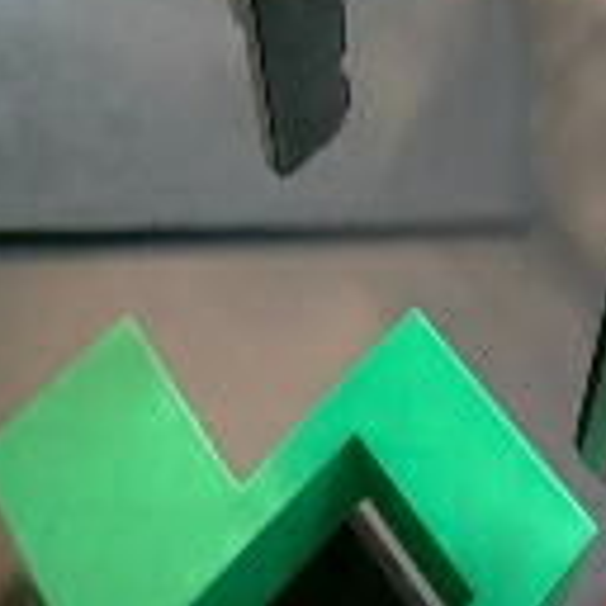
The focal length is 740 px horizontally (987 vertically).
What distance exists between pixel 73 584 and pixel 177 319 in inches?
6.02

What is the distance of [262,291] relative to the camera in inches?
14.06

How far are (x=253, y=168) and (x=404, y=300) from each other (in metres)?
0.099

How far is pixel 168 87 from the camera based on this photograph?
0.356 metres

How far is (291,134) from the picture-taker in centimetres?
16.4

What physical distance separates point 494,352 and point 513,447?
264mm

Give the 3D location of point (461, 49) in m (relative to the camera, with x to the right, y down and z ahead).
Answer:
(0.116, -0.138, 0.546)

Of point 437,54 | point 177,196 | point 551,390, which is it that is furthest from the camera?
point 437,54

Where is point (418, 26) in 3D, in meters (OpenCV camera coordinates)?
(0.079, -0.139, 0.509)

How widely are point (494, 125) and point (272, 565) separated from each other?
1.453 feet

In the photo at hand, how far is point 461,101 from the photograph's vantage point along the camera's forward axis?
0.538 metres

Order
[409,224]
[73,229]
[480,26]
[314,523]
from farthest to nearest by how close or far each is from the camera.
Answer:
[480,26]
[409,224]
[73,229]
[314,523]

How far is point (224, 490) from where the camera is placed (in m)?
0.171

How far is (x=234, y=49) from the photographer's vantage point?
0.387 m

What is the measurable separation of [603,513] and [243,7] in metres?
0.286

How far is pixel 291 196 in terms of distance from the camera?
0.403 m

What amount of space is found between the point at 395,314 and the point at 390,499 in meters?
0.231

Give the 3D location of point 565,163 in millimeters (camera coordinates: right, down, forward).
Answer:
(211, -85, 585)

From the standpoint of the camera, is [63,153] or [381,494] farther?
[63,153]

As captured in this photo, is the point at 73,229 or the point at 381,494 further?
the point at 73,229

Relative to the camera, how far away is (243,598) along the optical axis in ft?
0.582

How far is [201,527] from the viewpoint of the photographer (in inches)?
6.61
